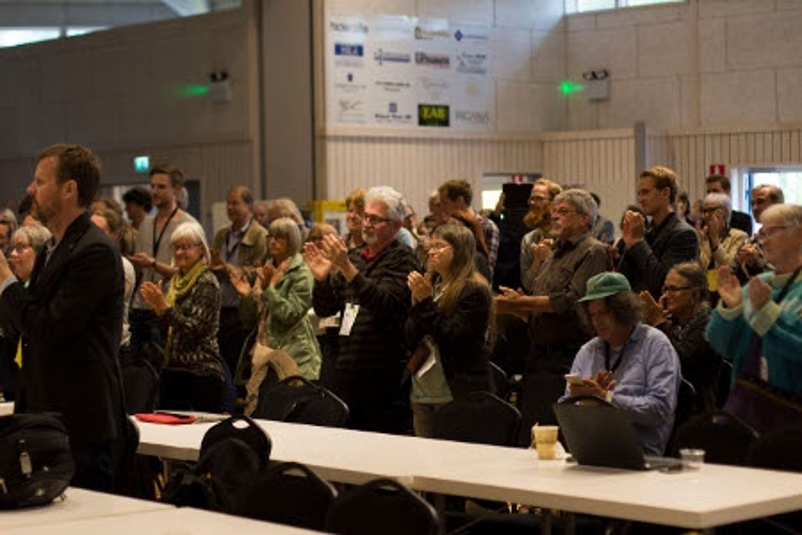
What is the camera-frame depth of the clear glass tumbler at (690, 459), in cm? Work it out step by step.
Edge pixels: (679, 454), (705, 454)
Physical size parallel to the image plane ≈ 8.9 cm
Size in the image = 705 − 679 = 26 px
Focal length ≈ 2150 px
Depth = focal length × physical size / size in the image = 2150 × 8.9 / 26 = 736.0 cm
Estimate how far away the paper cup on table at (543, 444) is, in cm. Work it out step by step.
Edge pixels: (545, 425), (545, 460)
Physical size parallel to the image plane ≈ 12.6 cm
Size in the image = 460 − 425 = 35 px
Depth = focal length × physical size / size in the image = 2150 × 12.6 / 35 = 774.0 cm
